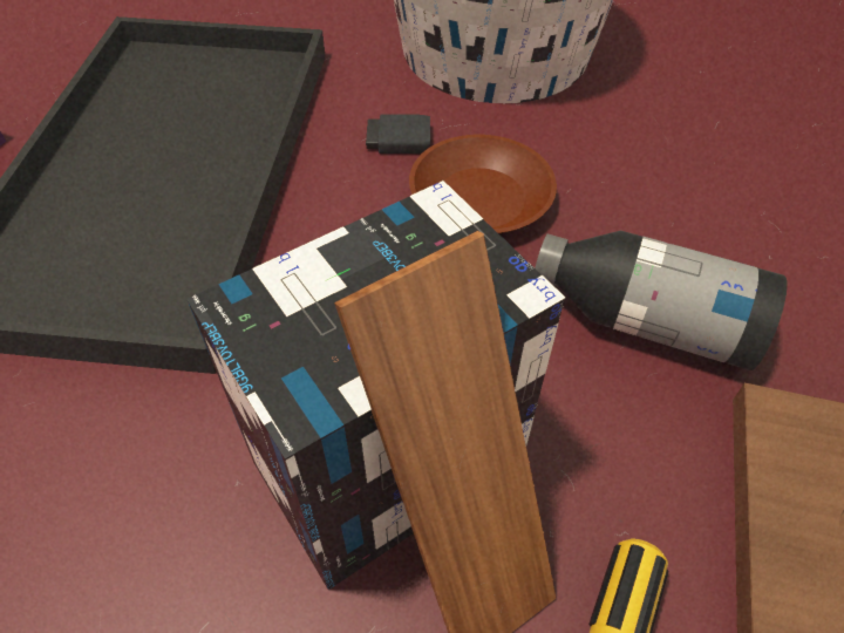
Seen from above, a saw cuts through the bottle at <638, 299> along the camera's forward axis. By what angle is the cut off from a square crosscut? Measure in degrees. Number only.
22

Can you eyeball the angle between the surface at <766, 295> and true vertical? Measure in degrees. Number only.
76

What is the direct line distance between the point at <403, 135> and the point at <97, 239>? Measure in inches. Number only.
9

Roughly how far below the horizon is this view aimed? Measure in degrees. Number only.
52

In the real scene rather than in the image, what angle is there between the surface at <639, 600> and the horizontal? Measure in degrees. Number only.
8

